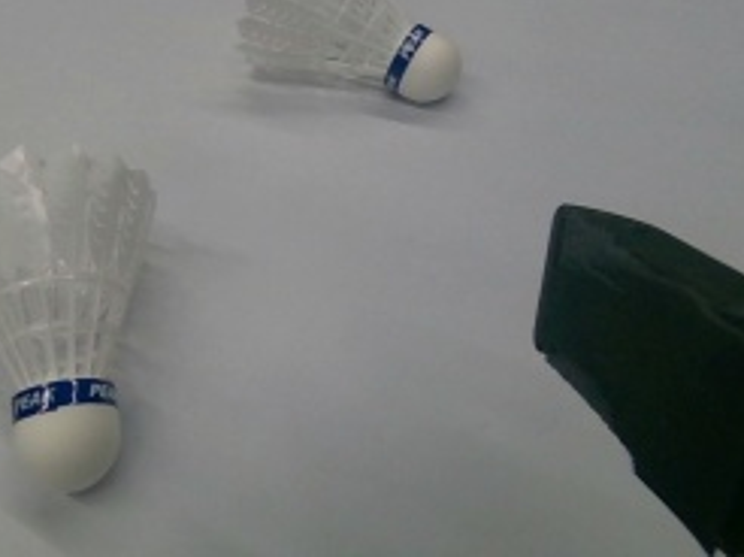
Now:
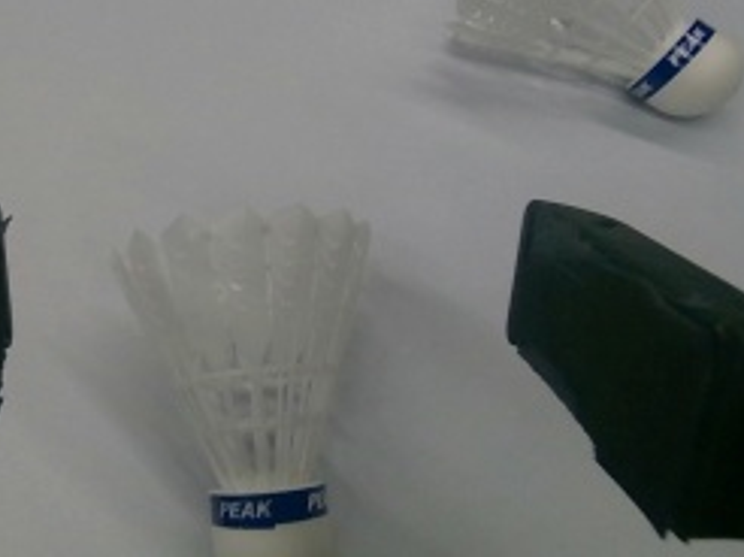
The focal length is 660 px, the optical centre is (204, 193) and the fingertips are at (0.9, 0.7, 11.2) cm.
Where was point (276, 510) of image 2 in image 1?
[58, 395]
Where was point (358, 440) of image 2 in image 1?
[157, 365]
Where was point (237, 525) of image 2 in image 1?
[28, 414]
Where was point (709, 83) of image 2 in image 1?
[434, 69]
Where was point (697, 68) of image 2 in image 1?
[421, 58]
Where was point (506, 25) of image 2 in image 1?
[278, 41]
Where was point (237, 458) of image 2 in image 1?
[29, 361]
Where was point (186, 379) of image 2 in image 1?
out of view
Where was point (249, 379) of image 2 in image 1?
[37, 288]
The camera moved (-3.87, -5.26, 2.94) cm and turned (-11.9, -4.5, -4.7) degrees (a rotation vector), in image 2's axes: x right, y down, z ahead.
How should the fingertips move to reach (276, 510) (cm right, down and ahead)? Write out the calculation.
Same point in image 1: (58, 395)
Lens distortion: small
Corrected for the turn = (58, 395) rotated by (11.9, 4.5, 4.7) degrees = (106, 241)
Parallax in y = 241 − 510 = -269 px
Pixels from centre = 241 − 193 = 48 px
Depth = (focal length × move down − pixels from centre × move ahead) / parallax = (660 × (-5.26) − 48 × 2.94) / (-269) = (-3471.6 − 141.12) / (-269) = -3612.72 / (-269) = 13.4 cm
Right of the camera = (x − centre x) × depth / focal length = (276 − 204) × 13.4 / 660 = 1.5 cm
Down from the camera = (y − centre y) × depth / focal length = (510 − 193) × 13.4 / 660 = 6.4 cm
From the fingertips = (right, down, depth) − fingertips = (1.5, 6.4, 13.4) − (0.9, 0.7, 11.2) = (0.6, 5.7, 2.2) cm
If I closed now, would that point be between the fingertips? no
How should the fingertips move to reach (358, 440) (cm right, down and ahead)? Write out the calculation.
Same point in image 1: (157, 365)
Lens distortion: small
Corrected for the turn = (157, 365) rotated by (11.9, 4.5, 4.7) degrees = (202, 222)
Parallax in y = 222 − 440 = -218 px
Pixels from centre = 222 − 193 = 29 px
Depth = (focal length × move down − pixels from centre × move ahead) / parallax = (660 × (-5.26) − 29 × 2.94) / (-218) = (-3471.6 − 85.26) / (-218) = -3556.86 / (-218) = 16.3 cm
Right of the camera = (x − centre x) × depth / focal length = (358 − 204) × 16.3 / 660 = 3.8 cm
Down from the camera = (y − centre y) × depth / focal length = (440 − 193) × 16.3 / 660 = 6.1 cm
From the fingertips = (right, down, depth) − fingertips = (3.8, 6.1, 16.3) − (0.9, 0.7, 11.2) = (2.9, 5.4, 5.1) cm
If I closed now, would that point be between the fingertips? no
